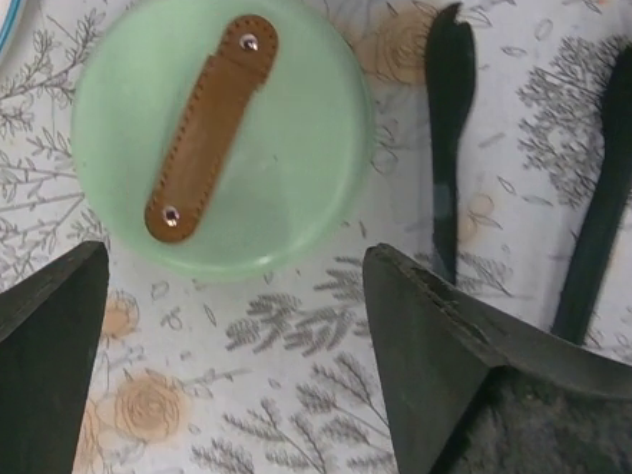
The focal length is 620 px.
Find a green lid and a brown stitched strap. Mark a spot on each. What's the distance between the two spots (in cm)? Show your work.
Green lid: at (298, 161), depth ≈ 20.7 cm
Brown stitched strap: at (208, 149), depth ≈ 19.8 cm
Gap in the image plane ≈ 3.0 cm
Depth gap = 20.7 - 19.8 = 0.9 cm
Total distance = √(gap in the image plane² + depth gap²) = √(3.0² + 0.9²) = 3.1 cm
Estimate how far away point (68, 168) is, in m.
0.245
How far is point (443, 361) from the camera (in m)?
0.092
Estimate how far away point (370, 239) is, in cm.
22.9
